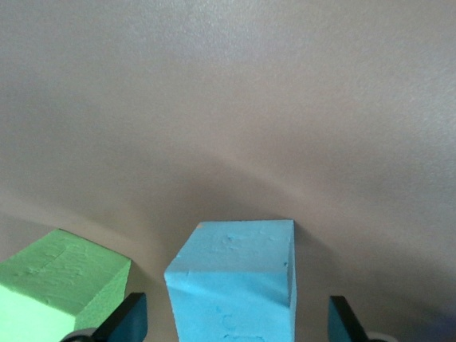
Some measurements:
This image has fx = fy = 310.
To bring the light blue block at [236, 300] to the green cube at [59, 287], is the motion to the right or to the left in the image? Left
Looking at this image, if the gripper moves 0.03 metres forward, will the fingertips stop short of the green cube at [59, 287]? No
